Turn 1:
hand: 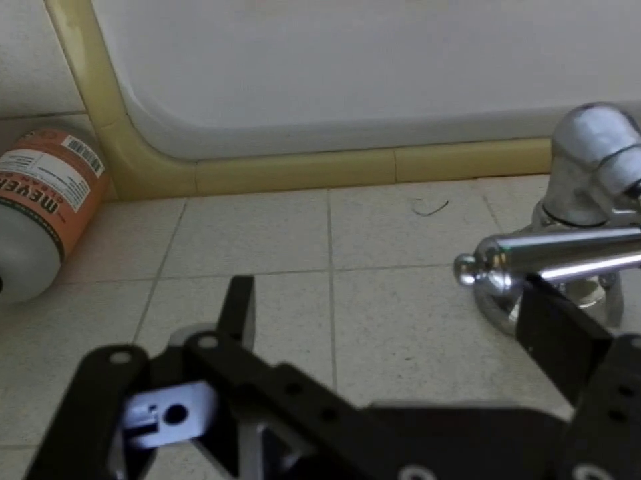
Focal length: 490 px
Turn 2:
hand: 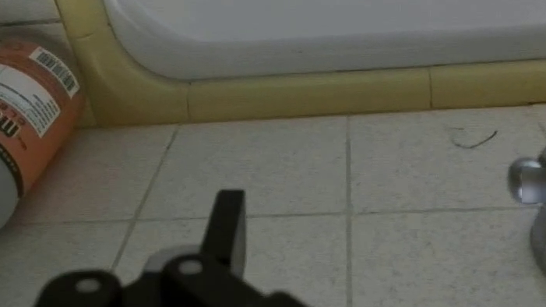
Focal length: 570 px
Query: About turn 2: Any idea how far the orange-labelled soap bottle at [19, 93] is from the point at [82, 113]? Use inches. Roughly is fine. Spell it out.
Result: Three inches.
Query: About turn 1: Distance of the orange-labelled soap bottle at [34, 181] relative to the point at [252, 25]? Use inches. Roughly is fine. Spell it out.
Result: Seven inches.
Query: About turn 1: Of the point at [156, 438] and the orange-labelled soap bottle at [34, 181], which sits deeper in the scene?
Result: The orange-labelled soap bottle at [34, 181].
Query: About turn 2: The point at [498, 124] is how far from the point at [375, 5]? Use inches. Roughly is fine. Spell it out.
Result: Four inches.
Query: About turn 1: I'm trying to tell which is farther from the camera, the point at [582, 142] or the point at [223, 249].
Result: The point at [223, 249].
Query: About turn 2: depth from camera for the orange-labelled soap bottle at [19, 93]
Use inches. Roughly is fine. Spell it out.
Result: Twelve inches.
